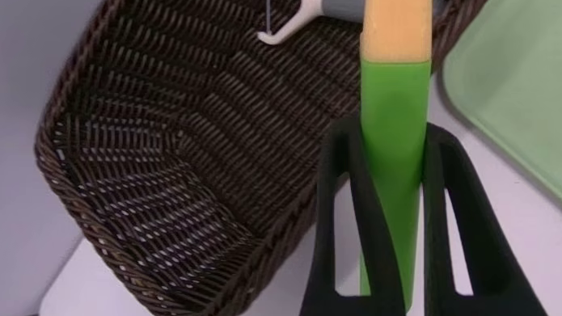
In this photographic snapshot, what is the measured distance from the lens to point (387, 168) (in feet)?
0.377

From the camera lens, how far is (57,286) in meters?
0.535

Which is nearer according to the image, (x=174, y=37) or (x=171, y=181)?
(x=174, y=37)

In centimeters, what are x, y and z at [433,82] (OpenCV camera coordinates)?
(10.1, -5.0, 33.3)

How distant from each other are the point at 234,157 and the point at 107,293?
0.637 ft

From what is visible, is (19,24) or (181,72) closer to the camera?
(19,24)

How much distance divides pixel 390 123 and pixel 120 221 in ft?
0.938

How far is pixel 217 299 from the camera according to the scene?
295 mm

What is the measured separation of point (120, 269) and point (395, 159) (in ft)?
0.873

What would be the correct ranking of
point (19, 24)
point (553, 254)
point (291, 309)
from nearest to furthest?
point (553, 254) → point (19, 24) → point (291, 309)

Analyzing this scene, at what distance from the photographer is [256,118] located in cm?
39.6

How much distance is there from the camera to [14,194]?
43.1cm

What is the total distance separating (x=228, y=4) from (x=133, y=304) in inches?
10.66

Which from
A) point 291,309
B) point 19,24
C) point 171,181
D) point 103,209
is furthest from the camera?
point 171,181

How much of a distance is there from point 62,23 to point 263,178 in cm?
16.5

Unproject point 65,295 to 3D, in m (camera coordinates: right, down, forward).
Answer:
(-0.202, 0.131, 0.529)

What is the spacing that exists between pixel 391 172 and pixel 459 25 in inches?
5.63

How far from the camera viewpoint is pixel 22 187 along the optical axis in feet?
1.414

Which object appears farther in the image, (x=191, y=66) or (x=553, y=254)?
(x=191, y=66)

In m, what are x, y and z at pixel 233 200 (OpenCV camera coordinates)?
(-0.034, 0.032, 0.404)

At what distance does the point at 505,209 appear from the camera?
0.303 meters

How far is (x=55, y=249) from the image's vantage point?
0.509m

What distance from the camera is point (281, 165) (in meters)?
0.382
